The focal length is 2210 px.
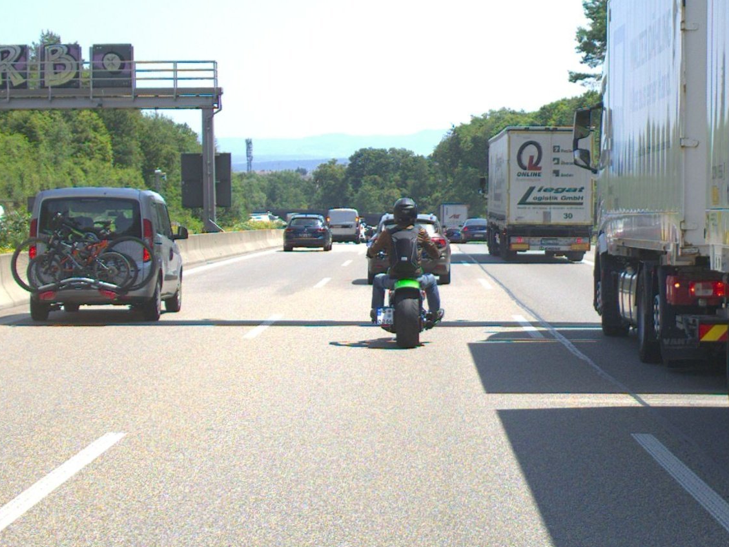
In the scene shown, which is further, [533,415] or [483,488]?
[533,415]

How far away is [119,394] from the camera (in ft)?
59.9

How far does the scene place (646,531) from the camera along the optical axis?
10.6m

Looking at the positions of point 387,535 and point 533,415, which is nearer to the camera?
point 387,535

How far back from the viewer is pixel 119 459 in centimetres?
1367

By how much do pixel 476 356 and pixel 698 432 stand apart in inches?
324

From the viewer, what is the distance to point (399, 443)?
576 inches

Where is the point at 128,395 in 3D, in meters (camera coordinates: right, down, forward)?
(-1.92, 0.99, 18.18)

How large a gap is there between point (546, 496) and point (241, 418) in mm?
4829

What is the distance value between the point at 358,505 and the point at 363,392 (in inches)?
280

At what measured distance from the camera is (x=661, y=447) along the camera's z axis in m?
14.4

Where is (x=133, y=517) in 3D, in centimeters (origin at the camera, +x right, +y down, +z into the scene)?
(-114, 120, 1102)

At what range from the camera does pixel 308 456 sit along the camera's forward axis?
13.8 metres

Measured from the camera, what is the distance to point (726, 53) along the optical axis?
17.8 metres

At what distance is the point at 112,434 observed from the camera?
1511cm

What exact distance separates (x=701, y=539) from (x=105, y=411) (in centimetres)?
753

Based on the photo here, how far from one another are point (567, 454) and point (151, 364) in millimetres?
8688

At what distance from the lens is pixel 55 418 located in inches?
642

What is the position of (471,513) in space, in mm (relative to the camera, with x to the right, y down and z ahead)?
(543, 1202, 11182)

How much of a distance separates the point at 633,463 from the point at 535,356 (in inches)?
397

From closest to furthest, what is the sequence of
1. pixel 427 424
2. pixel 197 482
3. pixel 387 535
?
pixel 387 535, pixel 197 482, pixel 427 424

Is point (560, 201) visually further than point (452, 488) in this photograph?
Yes

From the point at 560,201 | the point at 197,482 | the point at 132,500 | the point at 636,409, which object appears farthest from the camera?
the point at 560,201
